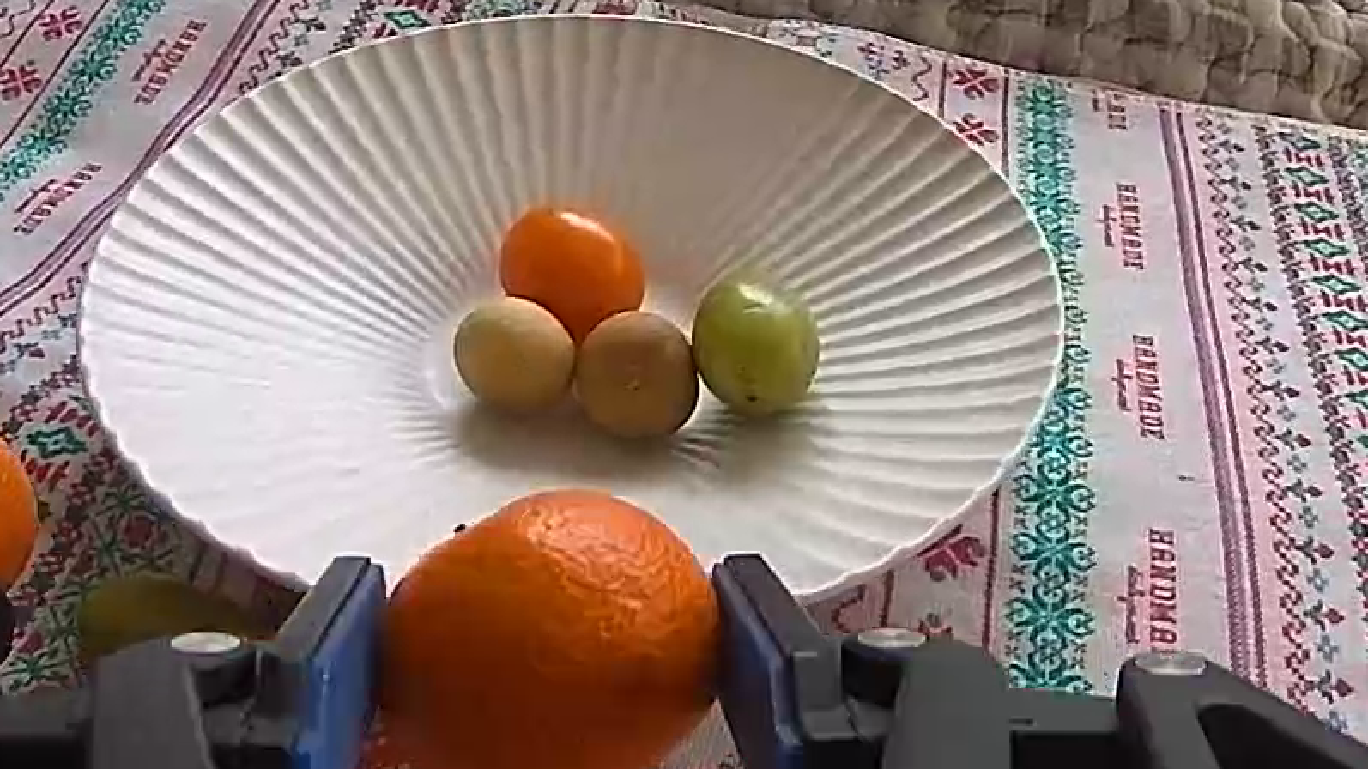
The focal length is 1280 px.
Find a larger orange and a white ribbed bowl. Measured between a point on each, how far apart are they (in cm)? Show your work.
Larger orange: at (551, 644), depth ≈ 12.4 cm
White ribbed bowl: at (284, 280), depth ≈ 29.4 cm
Difference across the image ≈ 7.2 cm
Depth difference = 29.4 - 12.4 = 17.0 cm
Straight-line distance = √(difference across the image² + depth difference²) = √(7.2² + 17.0²) = 18.5 cm
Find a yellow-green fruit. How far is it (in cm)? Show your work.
Pixel: (514, 351)
Opposite edges: (453, 342), (574, 367)
Apparent size = √((574 - 453)² + (367 - 342)²) = 124 px
Physical size ≈ 2.7 cm
Depth = focal length × physical size / apparent size = 1280 × 2.7 / 124 = 27.9 cm
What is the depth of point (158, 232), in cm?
28.5
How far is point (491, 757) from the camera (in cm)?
12.5
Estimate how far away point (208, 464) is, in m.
0.230
